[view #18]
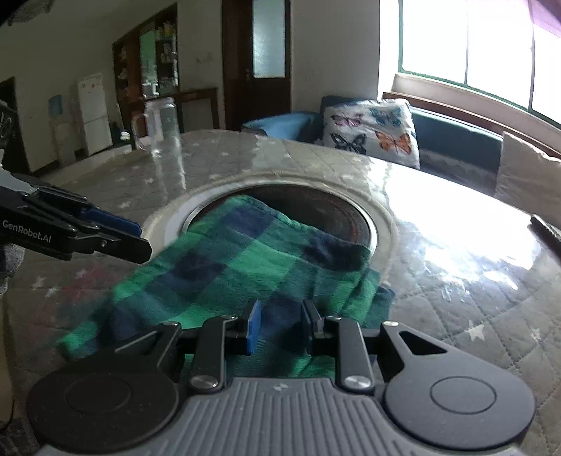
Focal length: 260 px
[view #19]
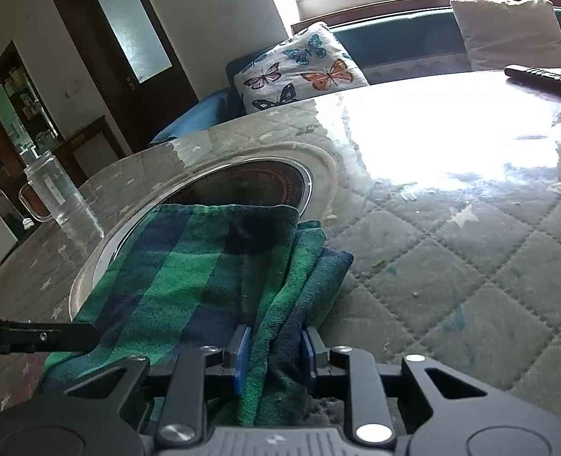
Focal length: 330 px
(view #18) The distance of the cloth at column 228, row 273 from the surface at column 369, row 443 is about 163 mm.
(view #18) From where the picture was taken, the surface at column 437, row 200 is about 373 mm away.
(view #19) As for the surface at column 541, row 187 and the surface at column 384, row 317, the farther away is the surface at column 541, row 187.
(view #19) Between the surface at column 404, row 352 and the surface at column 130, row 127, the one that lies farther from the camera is the surface at column 130, row 127.
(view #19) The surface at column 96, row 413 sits 52 mm from the camera.
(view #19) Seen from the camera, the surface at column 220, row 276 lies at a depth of 199 mm.
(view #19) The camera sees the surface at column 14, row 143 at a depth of 3620 mm.
